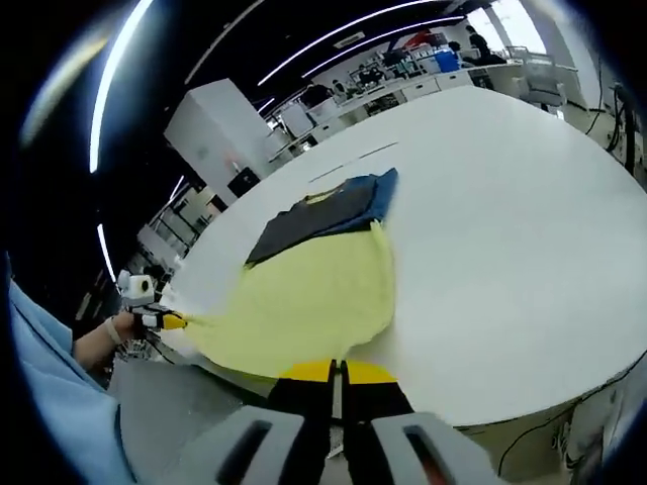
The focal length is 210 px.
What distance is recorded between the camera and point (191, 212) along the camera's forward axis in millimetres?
5370

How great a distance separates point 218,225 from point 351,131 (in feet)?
3.341

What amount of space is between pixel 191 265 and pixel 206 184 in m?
2.596

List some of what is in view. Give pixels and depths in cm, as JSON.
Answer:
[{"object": "yellow garment", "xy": [303, 298], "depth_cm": 27.5}, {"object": "dark cloth", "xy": [324, 207], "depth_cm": 42.7}]

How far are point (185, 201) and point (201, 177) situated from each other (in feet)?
10.982

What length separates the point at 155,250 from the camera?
14.807 feet

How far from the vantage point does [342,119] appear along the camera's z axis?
6.793 feet

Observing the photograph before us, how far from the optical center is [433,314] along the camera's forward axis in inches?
6.69

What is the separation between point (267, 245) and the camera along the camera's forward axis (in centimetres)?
46.3

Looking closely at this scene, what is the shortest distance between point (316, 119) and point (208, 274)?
7.360ft

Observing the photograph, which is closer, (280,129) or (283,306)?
(283,306)

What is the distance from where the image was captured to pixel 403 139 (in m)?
0.475

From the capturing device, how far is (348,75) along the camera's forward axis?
4486 millimetres

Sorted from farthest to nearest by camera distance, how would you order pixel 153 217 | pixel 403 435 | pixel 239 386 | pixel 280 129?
1. pixel 153 217
2. pixel 280 129
3. pixel 239 386
4. pixel 403 435

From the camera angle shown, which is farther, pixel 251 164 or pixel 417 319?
pixel 251 164

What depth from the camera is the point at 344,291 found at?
247 mm

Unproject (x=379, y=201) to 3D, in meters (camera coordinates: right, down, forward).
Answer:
(0.072, -0.091, 0.327)

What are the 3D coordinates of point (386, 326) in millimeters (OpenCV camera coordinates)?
(49, 64, 188)
